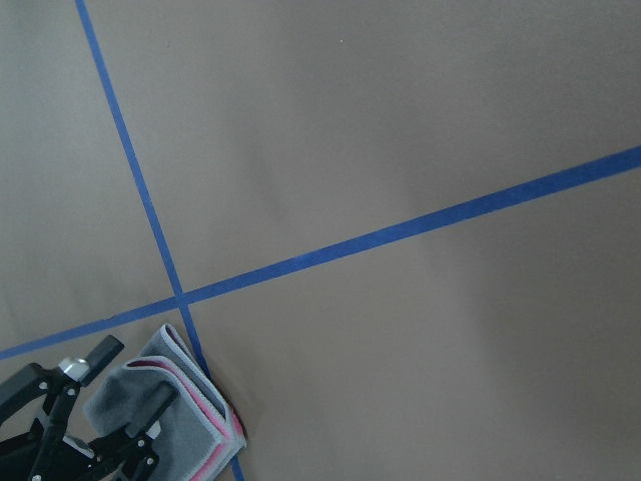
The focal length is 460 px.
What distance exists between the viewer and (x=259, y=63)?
32.0 cm

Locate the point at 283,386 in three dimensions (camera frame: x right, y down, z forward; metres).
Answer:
(-0.028, 0.112, 0.350)

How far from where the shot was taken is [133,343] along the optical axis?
16.53 inches

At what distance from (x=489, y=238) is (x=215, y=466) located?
0.279 metres

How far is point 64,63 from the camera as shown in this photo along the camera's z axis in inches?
16.06

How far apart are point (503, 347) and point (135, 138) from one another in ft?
1.048

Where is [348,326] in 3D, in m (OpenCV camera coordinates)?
(0.019, 0.060, 0.319)

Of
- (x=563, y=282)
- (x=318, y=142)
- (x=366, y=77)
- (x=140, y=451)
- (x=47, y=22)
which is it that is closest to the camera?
(x=563, y=282)

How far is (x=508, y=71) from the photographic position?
0.252 meters

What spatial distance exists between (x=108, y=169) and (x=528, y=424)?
1.230ft

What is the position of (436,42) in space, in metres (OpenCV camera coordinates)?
(0.067, -0.113, 0.266)

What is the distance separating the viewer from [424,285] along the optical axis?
0.290m

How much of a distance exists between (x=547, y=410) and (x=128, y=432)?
300 millimetres

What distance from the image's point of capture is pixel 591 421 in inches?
10.18

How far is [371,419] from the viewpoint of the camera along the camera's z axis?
12.65 inches

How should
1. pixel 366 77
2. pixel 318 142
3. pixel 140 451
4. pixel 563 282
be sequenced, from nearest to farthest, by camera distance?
pixel 563 282
pixel 366 77
pixel 318 142
pixel 140 451

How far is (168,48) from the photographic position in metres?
0.354

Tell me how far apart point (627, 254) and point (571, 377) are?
0.248ft

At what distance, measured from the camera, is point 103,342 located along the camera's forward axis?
13.61 inches

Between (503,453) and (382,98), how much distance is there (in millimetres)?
231

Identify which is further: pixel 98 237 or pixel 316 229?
pixel 98 237

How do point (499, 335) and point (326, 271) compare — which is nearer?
point (499, 335)

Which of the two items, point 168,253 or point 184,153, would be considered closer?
point 184,153
